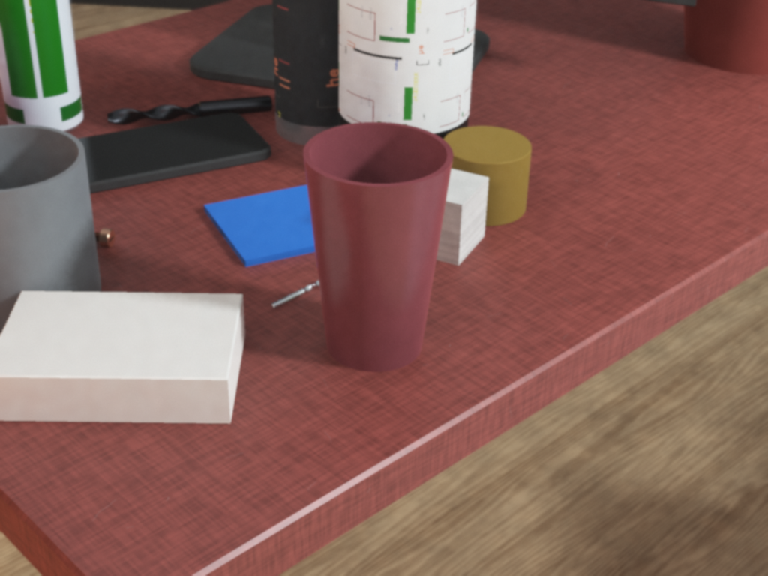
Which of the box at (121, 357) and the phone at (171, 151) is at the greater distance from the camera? the phone
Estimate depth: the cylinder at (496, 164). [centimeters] 71.9 cm
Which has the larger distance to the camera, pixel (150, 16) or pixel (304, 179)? pixel (150, 16)
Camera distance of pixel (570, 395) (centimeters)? 205.6 cm
